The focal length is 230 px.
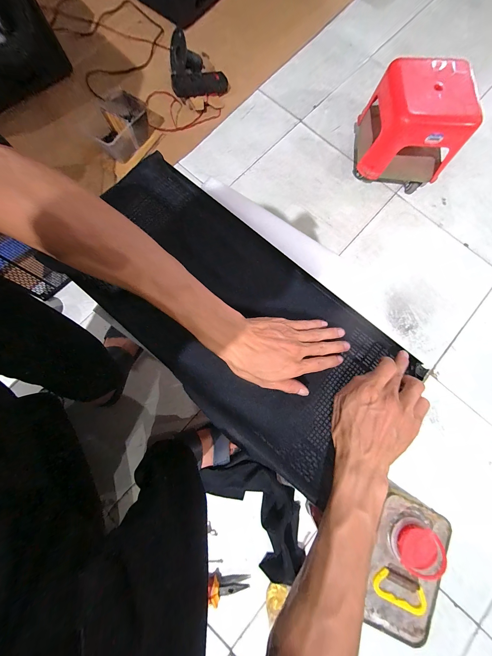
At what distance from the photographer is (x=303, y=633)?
20.6 centimetres

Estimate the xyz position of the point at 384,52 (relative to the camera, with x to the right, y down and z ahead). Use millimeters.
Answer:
(495, -983, 818)

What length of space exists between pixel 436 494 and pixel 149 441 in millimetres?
619

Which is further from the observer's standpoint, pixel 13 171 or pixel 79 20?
pixel 79 20

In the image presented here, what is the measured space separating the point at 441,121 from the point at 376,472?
77.1 cm

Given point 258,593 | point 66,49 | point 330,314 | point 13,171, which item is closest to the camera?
point 13,171

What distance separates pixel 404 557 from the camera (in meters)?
0.32

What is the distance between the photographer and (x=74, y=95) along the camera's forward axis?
2.447 feet

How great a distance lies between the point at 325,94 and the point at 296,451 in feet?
3.56

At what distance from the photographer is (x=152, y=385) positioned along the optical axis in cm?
59.6

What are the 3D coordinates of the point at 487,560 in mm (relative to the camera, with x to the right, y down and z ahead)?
(556, 537, 526)

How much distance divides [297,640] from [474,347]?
764 millimetres

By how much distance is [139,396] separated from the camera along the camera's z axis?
59.5 centimetres

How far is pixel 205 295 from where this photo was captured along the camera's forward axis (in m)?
0.25

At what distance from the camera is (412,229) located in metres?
0.70

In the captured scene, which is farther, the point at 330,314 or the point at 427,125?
the point at 427,125

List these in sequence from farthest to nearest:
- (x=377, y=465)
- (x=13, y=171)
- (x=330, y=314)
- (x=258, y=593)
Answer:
(x=258, y=593) → (x=330, y=314) → (x=377, y=465) → (x=13, y=171)

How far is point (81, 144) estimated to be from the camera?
25.61 inches

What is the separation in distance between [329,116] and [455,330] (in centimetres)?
78.2

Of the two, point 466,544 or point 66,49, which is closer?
point 466,544

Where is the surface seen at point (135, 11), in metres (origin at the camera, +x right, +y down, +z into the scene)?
(-0.379, -1.083, 0.782)

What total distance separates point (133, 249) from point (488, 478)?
0.92 metres

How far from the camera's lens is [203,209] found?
364 mm
